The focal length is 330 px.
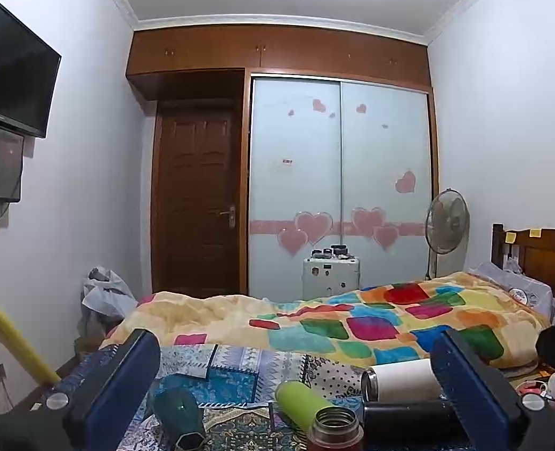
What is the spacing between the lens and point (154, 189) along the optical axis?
9.678ft

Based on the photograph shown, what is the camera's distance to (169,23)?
228.0 cm

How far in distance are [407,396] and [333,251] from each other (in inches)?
69.10

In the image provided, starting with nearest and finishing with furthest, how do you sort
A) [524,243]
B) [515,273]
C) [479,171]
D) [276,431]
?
[276,431], [515,273], [524,243], [479,171]

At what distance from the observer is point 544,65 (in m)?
1.115

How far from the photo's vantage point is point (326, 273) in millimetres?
2037

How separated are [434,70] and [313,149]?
129.9 centimetres

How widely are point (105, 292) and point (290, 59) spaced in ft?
6.989

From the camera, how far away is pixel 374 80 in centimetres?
239.9

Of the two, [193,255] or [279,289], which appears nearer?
[279,289]

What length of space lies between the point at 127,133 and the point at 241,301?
1.994 metres

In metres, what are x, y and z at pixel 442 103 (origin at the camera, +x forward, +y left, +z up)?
(2.281, -1.315, 1.003)

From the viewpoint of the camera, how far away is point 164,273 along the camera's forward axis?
2.977 meters

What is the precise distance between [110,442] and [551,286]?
177.8 centimetres

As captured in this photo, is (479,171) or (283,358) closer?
(283,358)

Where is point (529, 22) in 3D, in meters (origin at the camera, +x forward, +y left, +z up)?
(1.131, -1.352, 1.148)

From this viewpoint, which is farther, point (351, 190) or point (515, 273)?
point (351, 190)

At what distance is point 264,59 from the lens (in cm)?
235.2

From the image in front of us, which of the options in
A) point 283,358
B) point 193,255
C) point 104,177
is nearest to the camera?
point 283,358

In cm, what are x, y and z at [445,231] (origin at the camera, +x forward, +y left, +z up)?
(191.2, -107.6, -3.0)

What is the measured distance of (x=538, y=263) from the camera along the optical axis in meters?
1.273

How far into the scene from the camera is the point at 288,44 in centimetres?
235.9

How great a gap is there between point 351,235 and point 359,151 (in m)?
0.652
